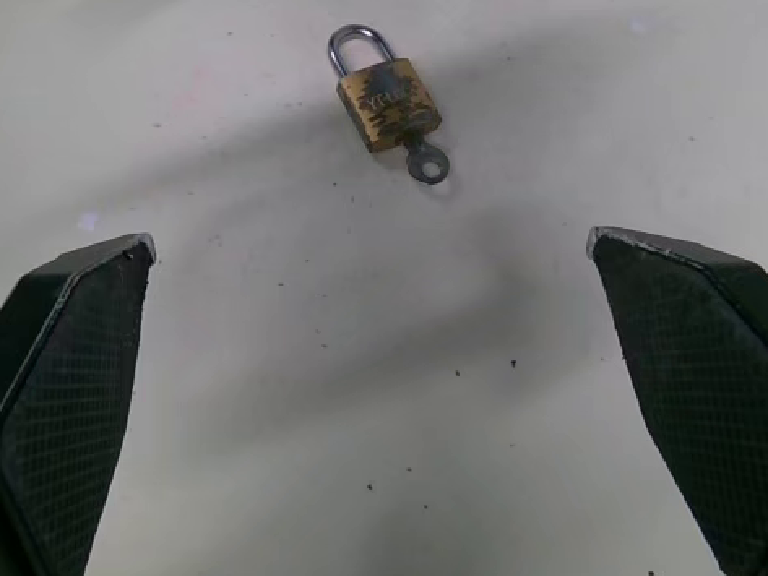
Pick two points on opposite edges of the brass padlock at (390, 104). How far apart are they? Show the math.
True size ≈ 2.1 cm
Opposite edges: (355, 124), (425, 86)
Size in the image = sqrt((425 - 355)^2 + (124 - 86)^2) = 80 px
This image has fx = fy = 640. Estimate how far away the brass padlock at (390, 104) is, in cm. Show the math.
Distance from the camera = focal length * true size / size in the image = 640 * 2.1 / 80 = 16.8 cm
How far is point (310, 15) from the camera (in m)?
0.191
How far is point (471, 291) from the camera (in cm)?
16.1
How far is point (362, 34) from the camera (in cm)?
18.8
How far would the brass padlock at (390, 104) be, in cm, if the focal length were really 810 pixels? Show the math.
Distance from the camera = focal length * true size / size in the image = 810 * 2.1 / 80 = 21.3 cm
